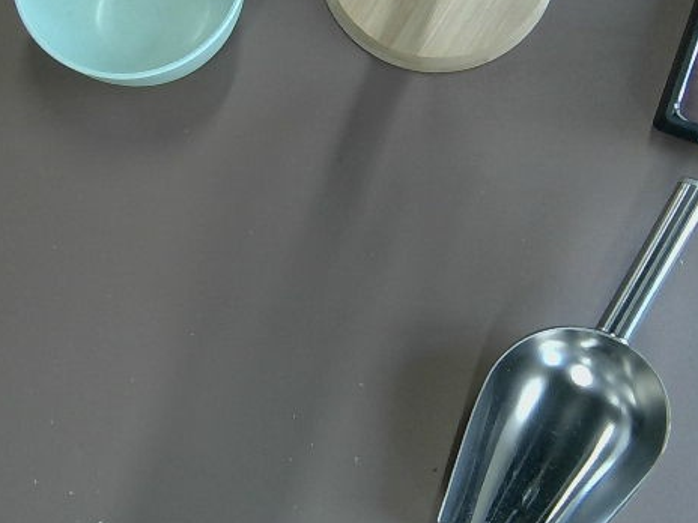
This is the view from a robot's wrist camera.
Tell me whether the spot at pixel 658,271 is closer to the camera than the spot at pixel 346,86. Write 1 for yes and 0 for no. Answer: 1
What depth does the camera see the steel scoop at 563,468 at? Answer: 37.7 cm.
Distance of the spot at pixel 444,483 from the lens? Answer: 40.2 cm.
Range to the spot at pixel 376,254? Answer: 42.0 cm.
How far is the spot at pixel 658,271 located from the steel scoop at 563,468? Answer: 11.6 cm.
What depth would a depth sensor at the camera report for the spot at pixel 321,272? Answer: 41.9 cm.
